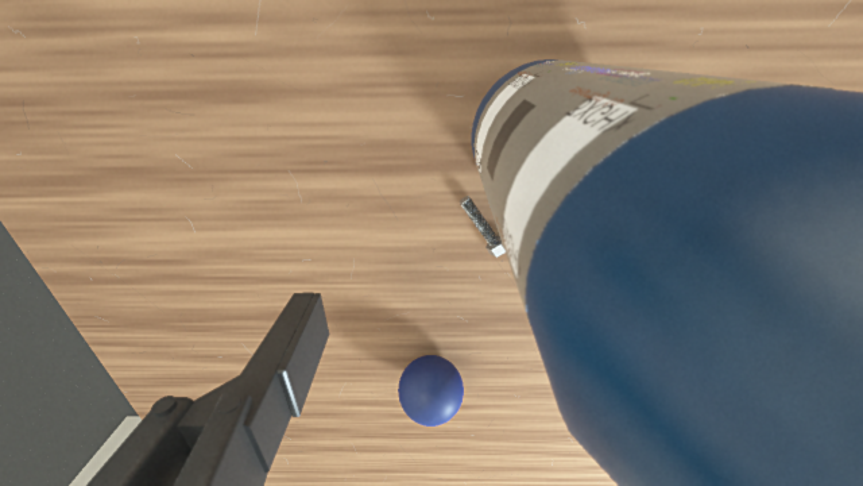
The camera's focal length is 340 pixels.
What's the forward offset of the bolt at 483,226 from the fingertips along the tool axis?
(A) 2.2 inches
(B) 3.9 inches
A
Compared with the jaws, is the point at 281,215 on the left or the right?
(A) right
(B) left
B
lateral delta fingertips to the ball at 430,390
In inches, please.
left 0.6 inches
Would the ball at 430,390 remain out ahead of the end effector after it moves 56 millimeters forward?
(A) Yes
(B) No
B
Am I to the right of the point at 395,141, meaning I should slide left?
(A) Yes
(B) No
A
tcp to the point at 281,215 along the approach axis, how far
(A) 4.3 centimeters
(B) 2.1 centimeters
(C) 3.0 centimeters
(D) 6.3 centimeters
D
